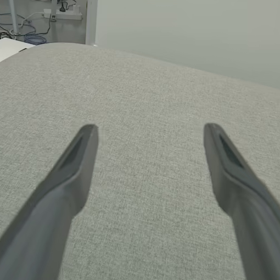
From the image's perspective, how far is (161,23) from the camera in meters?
0.688

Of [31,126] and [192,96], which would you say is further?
[192,96]

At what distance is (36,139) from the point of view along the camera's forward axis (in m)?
0.280

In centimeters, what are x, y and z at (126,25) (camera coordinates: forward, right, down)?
(71.9, -3.8, -32.1)

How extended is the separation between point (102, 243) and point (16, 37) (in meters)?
1.388

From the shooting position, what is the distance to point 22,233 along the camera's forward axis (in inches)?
2.69

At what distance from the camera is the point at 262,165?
0.962ft

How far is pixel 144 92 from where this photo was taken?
1.228 feet

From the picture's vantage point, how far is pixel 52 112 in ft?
1.039

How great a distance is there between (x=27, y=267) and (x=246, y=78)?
743 millimetres

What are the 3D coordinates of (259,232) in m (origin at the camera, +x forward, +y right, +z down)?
(0.065, 0.028, 0.022)

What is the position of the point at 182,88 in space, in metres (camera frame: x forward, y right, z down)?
(0.402, 0.065, -0.079)

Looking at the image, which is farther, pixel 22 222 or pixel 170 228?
pixel 170 228

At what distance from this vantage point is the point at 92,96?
35.1 centimetres

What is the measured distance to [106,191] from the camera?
0.802 ft

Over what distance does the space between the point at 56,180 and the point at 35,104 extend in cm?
27.1

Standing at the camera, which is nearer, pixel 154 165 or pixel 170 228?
pixel 170 228

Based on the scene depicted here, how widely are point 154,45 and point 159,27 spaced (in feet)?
0.171

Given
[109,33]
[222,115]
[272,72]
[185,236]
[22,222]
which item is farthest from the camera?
[109,33]

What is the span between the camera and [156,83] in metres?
0.405

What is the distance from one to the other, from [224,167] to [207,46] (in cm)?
67.9

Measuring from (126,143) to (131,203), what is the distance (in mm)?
73

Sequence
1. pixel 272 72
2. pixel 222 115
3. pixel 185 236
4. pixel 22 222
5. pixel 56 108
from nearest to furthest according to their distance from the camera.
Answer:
pixel 22 222
pixel 185 236
pixel 56 108
pixel 222 115
pixel 272 72
